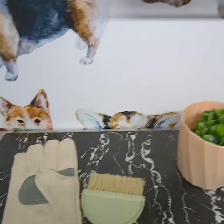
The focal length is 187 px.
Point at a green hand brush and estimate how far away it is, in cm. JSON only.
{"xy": [113, 207], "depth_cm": 33.7}
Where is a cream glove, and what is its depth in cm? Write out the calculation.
Position in the image: (42, 197)
Endpoints: (6, 198), (79, 198)
Size in the image = 79 − 6 = 73 px
True size ≈ 13.3 cm
Depth = focal length × true size / size in the image = 187 × 13.3 / 73 = 34.1 cm
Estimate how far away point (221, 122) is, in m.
0.310
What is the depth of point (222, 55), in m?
0.436
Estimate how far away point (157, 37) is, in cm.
40.8
